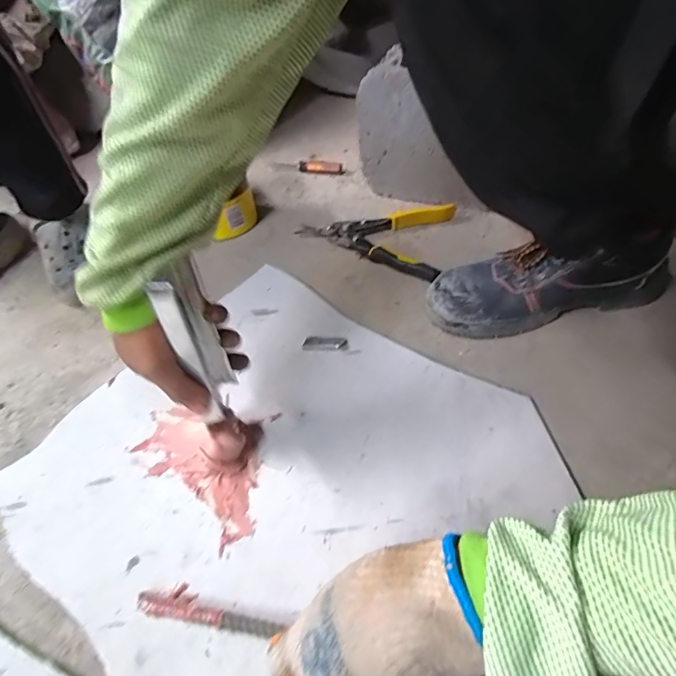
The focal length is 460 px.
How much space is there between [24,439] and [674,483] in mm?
638

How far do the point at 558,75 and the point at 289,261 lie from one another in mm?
472

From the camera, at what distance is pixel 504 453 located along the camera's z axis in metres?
0.428

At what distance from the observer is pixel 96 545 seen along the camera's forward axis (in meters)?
0.408

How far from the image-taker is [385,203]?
0.772 metres

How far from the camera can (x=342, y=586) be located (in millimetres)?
273

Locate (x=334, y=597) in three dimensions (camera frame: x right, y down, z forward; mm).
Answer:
(-2, 153, 272)

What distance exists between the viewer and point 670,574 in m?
0.183

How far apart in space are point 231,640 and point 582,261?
1.555 feet

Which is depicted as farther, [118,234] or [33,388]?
[33,388]

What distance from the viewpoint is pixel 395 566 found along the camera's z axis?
0.260m

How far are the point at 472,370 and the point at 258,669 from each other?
342 mm

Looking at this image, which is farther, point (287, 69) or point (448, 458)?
point (448, 458)

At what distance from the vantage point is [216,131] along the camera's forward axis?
300 millimetres

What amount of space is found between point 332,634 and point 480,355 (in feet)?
1.139

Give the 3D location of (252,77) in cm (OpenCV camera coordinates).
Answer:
(-5.4, -16.4, 29.1)

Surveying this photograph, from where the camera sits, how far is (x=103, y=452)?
18.59 inches

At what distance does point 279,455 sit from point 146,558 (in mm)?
142

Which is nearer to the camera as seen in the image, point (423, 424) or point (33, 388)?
point (423, 424)

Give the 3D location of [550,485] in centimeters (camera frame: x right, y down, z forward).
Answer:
(18.5, 12.8, 40.0)

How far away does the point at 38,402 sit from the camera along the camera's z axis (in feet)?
1.788

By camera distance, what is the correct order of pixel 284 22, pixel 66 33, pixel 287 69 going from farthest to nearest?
pixel 66 33, pixel 287 69, pixel 284 22

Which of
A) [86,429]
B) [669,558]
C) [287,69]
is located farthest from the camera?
[86,429]
